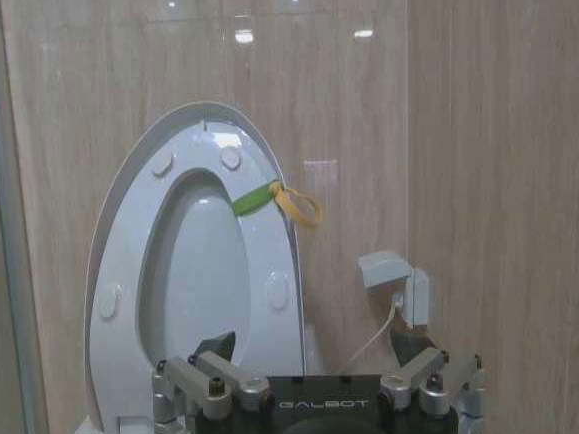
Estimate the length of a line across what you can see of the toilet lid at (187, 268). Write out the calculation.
Real size ~ 36.4 cm
Edges: (88, 274), (297, 263)
Size in the image = sqrt((297 - 88)**2 + (274 - 263)**2) = 209 px
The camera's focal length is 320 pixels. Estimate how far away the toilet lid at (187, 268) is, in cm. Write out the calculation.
Distance = focal length * real size / size in the image = 320 * 36.4 / 209 = 55.7 cm
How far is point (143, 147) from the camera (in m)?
0.59
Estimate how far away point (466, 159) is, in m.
0.58
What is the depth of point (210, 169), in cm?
58.4
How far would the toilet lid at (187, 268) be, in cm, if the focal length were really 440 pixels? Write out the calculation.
Distance = focal length * real size / size in the image = 440 * 36.4 / 209 = 76.6 cm
